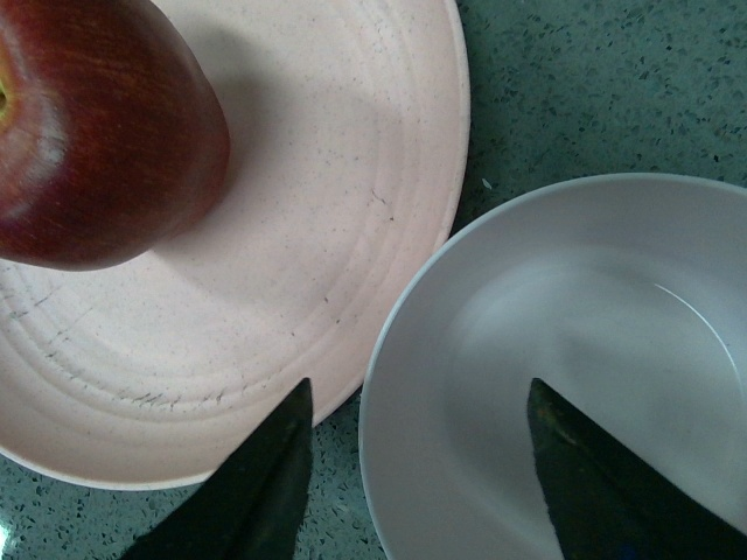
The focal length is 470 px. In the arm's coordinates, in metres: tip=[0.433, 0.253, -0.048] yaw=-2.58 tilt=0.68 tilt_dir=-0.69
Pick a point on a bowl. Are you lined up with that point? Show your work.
Bowl: at (559, 351)
Spot straight below the gripper: (433, 376)
Gap right in the picture ≈ 0.038 m
Gap up in the picture ≈ 0.008 m
Picture right, in the arm's axes = (cos(yaw), sin(yaw)) = (cos(-2.58), sin(-2.58)) = (-0.846, -0.533)
Picture up, in the arm's axes = (-sin(yaw), cos(yaw)) = (0.533, -0.846)
Move = gap right · picture right + gap up · picture up = 0.038 · (-0.846, -0.533) + 0.008 · (0.533, -0.846) = (-0.028, -0.027) m
New position = tip + move = (0.433, 0.253) + (-0.028, -0.027) = (0.405, 0.226) m
Length of the move = √((-0.028)² + (-0.027)²) = 0.039 m
Lined up (within 0.02 m)? 0.039 ≥ 0.02, so no
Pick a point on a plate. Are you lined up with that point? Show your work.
Plate: at (351, 211)
Spot straight below the gripper: (433, 376)
Gap right in the picture ≈ -0.028 m
Gap up in the picture ≈ 0.054 m
Picture right, in the arm's axes = (cos(yaw), sin(yaw)) = (cos(-2.58), sin(-2.58)) = (-0.846, -0.533)
Picture up, in the arm's axes = (-sin(yaw), cos(yaw)) = (0.533, -0.846)
Move = gap right · picture right + gap up · picture up = -0.028 · (-0.846, -0.533) + 0.054 · (0.533, -0.846) = (0.052, -0.031) m
New position = tip + move = (0.433, 0.253) + (0.052, -0.031) = (0.485, 0.222) m
Length of the move = √(0.052² + (-0.031)²) = 0.061 m
Lined up (within 0.02 m)? 0.061 ≥ 0.02, so no
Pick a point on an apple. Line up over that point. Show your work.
Apple: at (105, 141)
Spot straight below the gripper: (433, 376)
Gap right in the picture ≈ -0.069 m
Gap up in the picture ≈ 0.055 m
Picture right, in the arm's axes = (cos(yaw), sin(yaw)) = (cos(-2.58), sin(-2.58)) = (-0.846, -0.533)
Picture up, in the arm's axes = (-sin(yaw), cos(yaw)) = (0.533, -0.846)
Move = gap right · picture right + gap up · picture up = -0.069 · (-0.846, -0.533) + 0.055 · (0.533, -0.846) = (0.088, -0.010) m
New position = tip + move = (0.433, 0.253) + (0.088, -0.010) = (0.521, 0.243) m
Length of the move = √(0.088² + (-0.010)²) = 0.089 m
Lined up before the move (within 0.02 m)? 0.089 ≥ 0.02, so no
